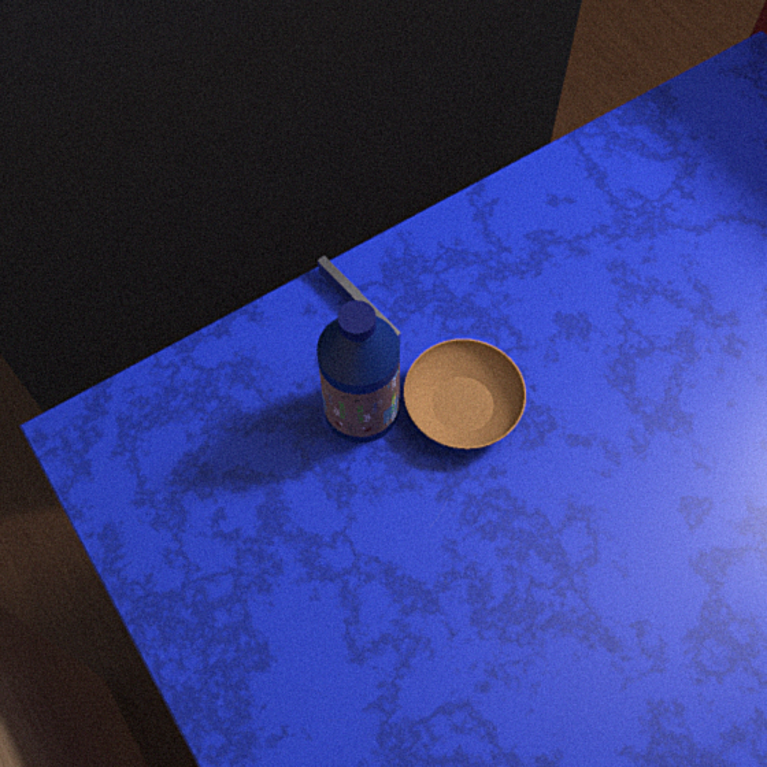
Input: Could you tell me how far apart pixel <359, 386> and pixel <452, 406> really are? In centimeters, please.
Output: 14
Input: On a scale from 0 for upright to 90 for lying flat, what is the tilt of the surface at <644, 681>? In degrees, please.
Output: 90
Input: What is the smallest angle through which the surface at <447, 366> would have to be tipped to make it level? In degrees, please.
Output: 36
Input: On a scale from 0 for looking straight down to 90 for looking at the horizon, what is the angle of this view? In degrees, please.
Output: 27
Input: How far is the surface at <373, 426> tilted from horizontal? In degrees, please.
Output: 90
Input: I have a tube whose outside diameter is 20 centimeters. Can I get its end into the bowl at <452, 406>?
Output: No.
